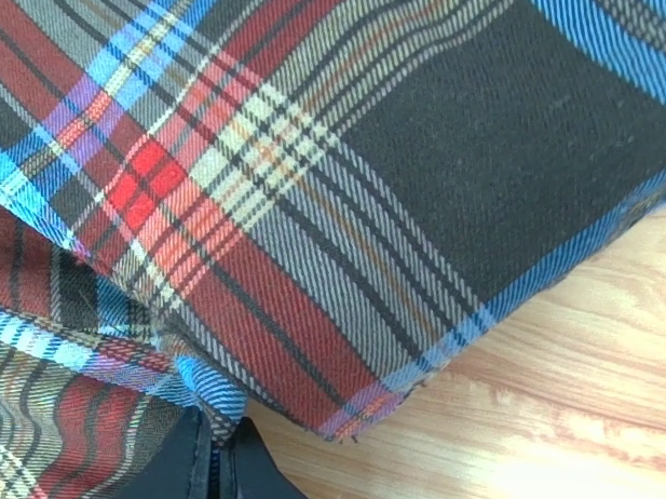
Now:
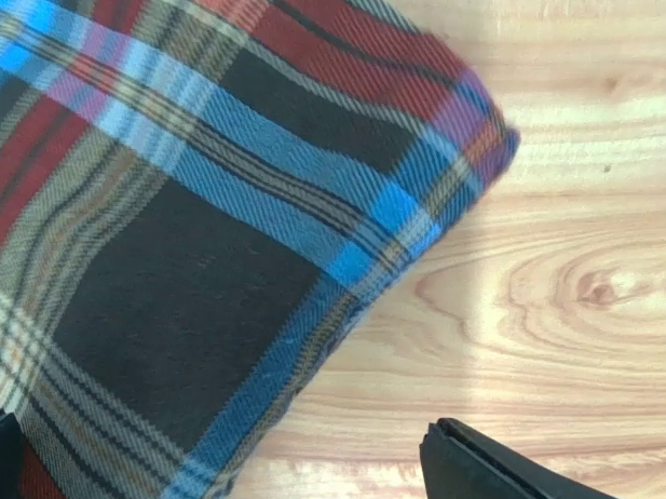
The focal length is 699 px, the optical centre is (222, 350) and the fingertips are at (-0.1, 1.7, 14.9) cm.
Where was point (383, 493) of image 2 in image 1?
[579, 444]
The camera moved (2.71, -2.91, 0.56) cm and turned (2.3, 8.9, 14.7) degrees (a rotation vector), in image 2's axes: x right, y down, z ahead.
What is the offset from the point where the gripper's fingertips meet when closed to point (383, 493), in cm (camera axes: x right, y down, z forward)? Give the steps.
Match in image 1: (579, 444)
Lens distortion: small
Without the rotation = (579, 444) rotated by (-2.3, -8.9, -14.7) degrees = (468, 391)
Shift in y = 391 - 493 = -102 px
Pixels from centre = 391 - 350 = 41 px
Depth = (focal length * move down - pixels from centre * move ahead) / shift = (699 * (-2.91) - 41 * 0.56) / (-102) = (-2034.09 - 22.96) / (-102) = -2057.05 / (-102) = 20.2 cm
Right of the camera = (x - centre x) * depth / focal length = (383 - 222) * 20.2 / 699 = 4.7 cm
Down from the camera = (y - centre y) * depth / focal length = (493 - 350) * 20.2 / 699 = 4.1 cm
Offset = (right, down, depth) - fingertips = (4.7, 4.1, 20.2) - (-0.1, 1.7, 14.9) = (4.8, 2.4, 5.3) cm
Between the fingers? no
